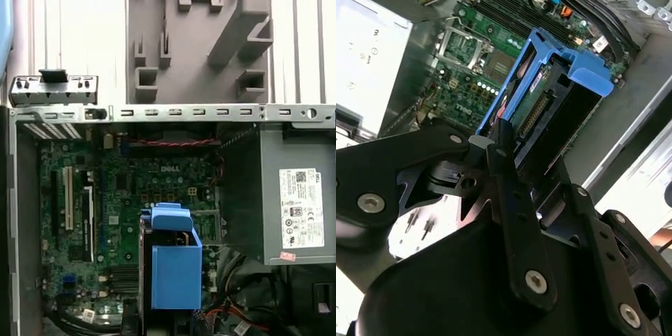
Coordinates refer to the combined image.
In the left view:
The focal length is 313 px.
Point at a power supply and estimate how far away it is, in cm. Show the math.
Location: (296, 201)
Endpoints: (283, 125), (283, 263)
Apparent size = 263 - 125 = 138 px
Actual size ≈ 13.5 cm
Depth = focal length × actual size / apparent size = 313 × 13.5 / 138 = 30.6 cm
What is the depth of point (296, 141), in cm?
30.7
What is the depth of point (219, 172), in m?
0.439
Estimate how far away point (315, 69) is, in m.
0.473
